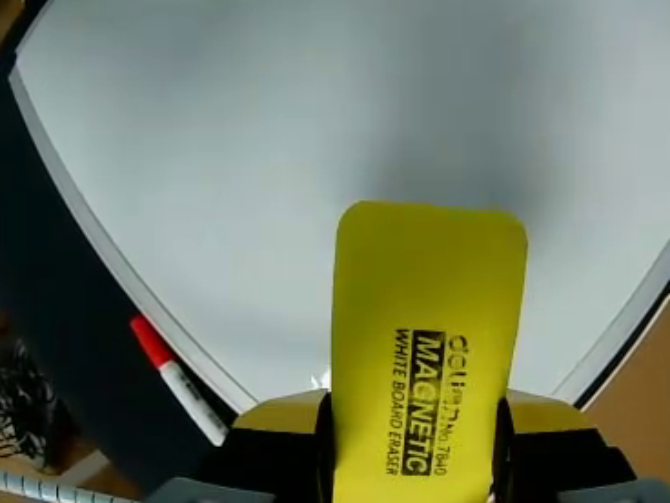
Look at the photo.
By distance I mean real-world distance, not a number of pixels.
range the point at (585, 285) to the point at (457, 487) = 0.150 meters
the point at (137, 423) ↔ the eraser located at (419, 367) distance = 0.260 meters
true distance the point at (552, 310) to the point at (350, 400) = 0.149 meters
the eraser located at (419, 367) distance from lens = 0.093 meters
camera range to the point at (552, 310) = 0.188 meters
the point at (177, 301) vs the point at (457, 487) depth delta = 0.139 meters
farther of the point at (137, 423) and the point at (350, 400) = the point at (137, 423)
